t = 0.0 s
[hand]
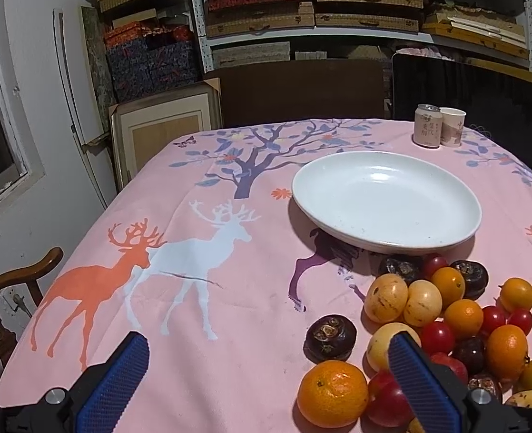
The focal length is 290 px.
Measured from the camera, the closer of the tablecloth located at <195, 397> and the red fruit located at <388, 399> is the red fruit.
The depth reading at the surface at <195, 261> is 32.1 centimeters.
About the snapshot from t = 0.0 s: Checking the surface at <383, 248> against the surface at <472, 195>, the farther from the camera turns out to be the surface at <472, 195>.
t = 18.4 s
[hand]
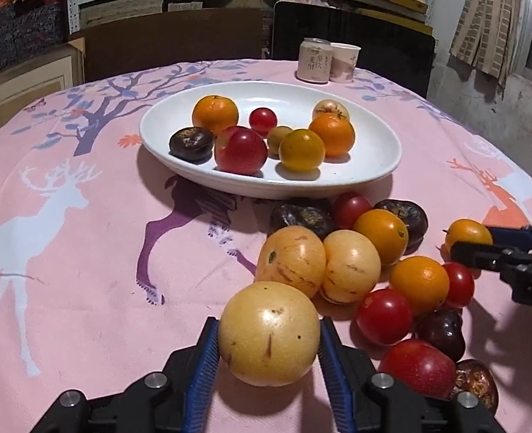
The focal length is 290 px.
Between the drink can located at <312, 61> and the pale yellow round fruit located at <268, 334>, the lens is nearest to the pale yellow round fruit.
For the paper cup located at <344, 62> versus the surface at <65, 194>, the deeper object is the paper cup located at <344, 62>.
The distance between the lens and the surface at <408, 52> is 134.7 centimeters.
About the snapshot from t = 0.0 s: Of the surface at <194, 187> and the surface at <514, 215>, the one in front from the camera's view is the surface at <514, 215>.
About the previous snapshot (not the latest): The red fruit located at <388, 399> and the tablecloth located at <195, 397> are 13.8 centimeters apart.
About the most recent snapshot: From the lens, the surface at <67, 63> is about 94.3 centimeters away.
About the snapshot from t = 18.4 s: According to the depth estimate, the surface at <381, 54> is 132.6 centimeters from the camera.
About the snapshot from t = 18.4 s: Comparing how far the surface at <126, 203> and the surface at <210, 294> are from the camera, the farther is the surface at <126, 203>.
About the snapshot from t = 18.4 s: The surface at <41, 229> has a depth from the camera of 18.3 centimeters.
